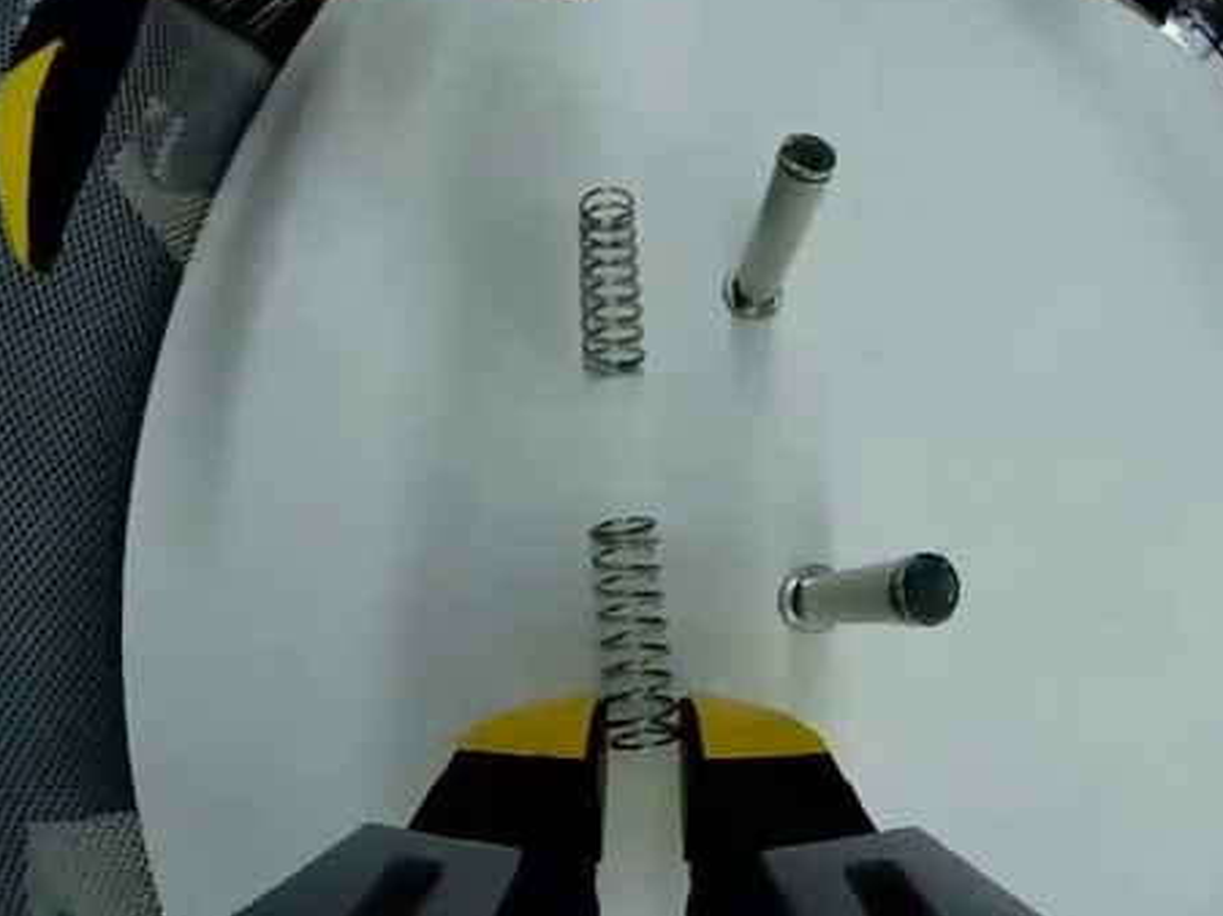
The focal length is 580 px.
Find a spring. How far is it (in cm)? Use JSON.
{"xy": [640, 697], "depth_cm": 12.4}
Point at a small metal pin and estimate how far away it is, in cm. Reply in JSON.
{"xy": [911, 593], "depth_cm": 7.7}
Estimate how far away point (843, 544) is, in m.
0.136
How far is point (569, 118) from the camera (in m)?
0.175
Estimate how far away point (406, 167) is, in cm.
16.8
